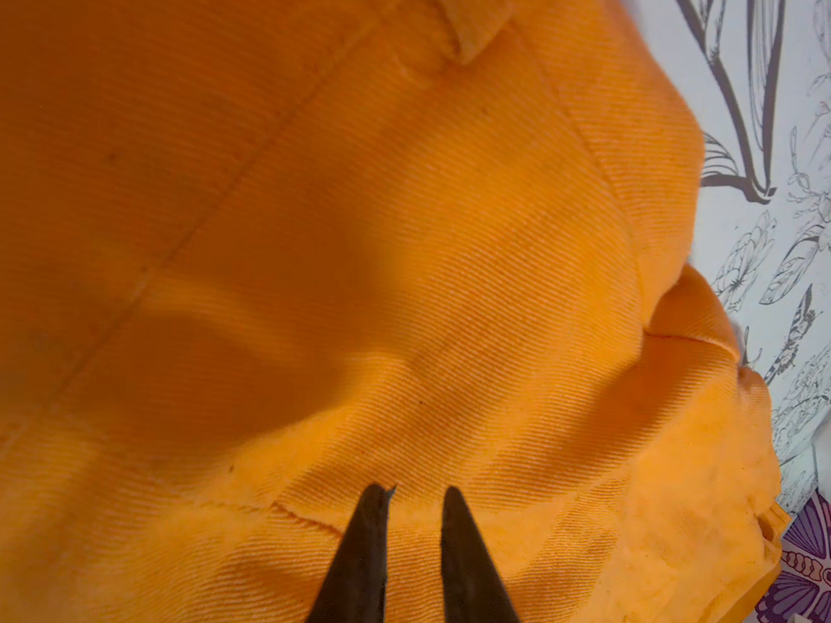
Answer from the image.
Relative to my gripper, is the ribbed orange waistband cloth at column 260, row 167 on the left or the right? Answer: left
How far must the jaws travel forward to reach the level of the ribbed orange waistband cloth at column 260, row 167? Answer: 0.9 cm
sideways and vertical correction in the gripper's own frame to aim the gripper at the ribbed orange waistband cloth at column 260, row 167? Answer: 2.6 cm left, 6.9 cm up
